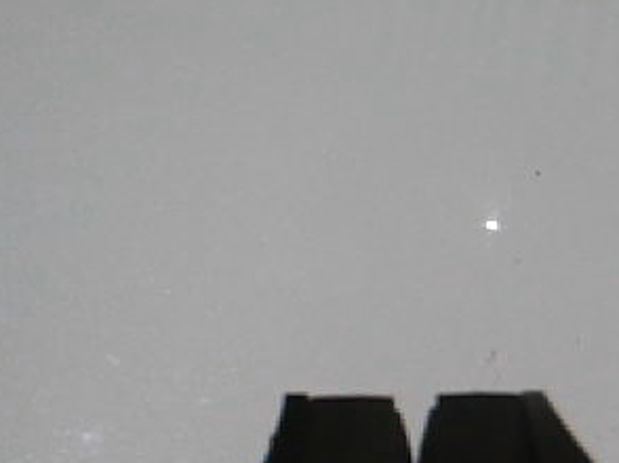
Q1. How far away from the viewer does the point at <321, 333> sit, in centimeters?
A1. 34.9 centimeters

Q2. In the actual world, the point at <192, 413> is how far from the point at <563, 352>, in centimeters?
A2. 12.6 centimeters

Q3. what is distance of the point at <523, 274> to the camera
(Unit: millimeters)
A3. 381 millimeters

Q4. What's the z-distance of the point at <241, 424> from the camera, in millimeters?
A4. 315 millimeters

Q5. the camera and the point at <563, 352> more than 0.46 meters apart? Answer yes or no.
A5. no

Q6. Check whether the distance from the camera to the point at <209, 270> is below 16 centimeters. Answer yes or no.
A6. no

